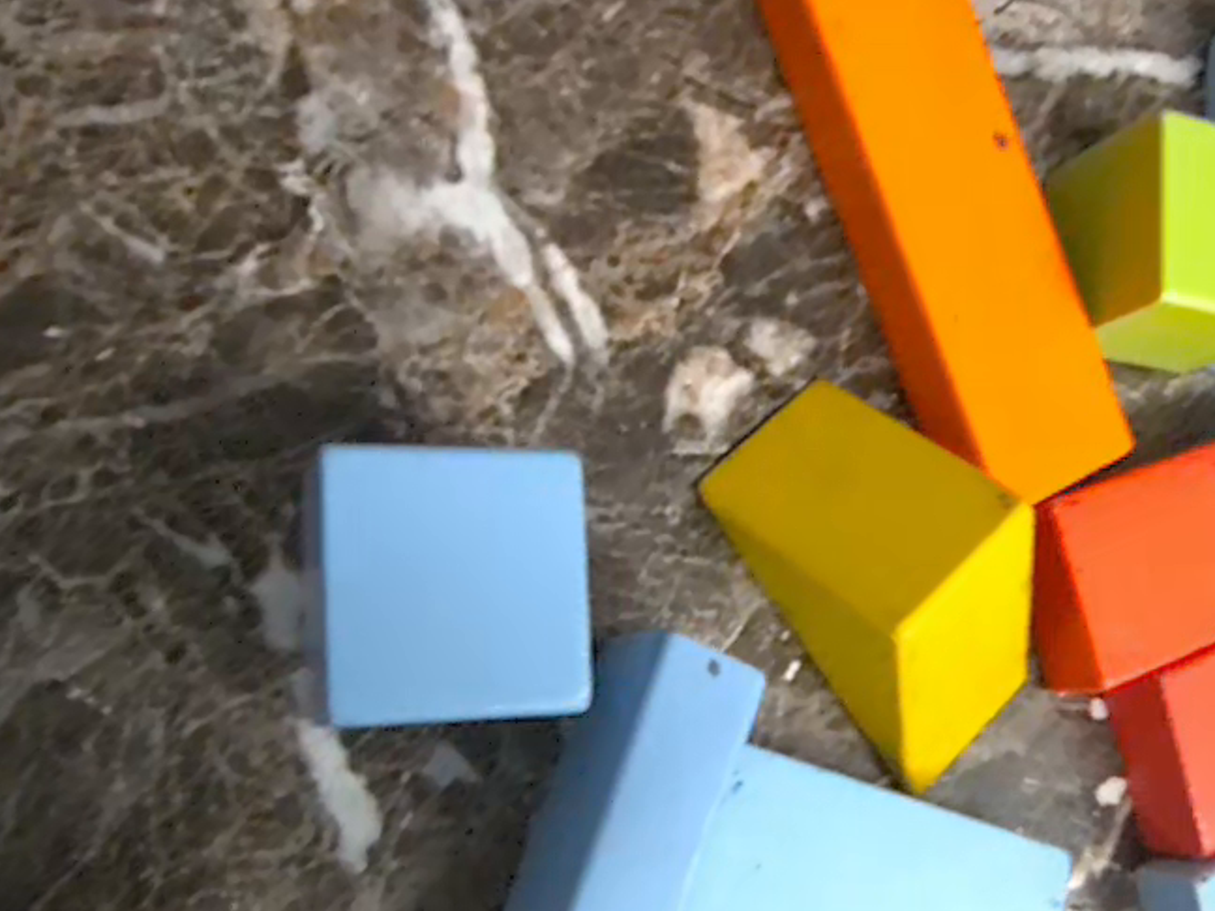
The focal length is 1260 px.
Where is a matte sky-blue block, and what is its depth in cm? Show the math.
Location: (443, 529)
Opposite edges: (314, 588), (588, 582)
Size in the image = √((588 − 314)² + (588 − 582)²) = 274 px
True size ≈ 3.0 cm
Depth = focal length × true size ÷ size in the image = 1260 × 3.0 ÷ 274 = 13.8 cm
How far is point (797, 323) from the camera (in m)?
0.197
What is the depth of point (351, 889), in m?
0.164
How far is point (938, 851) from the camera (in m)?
0.181
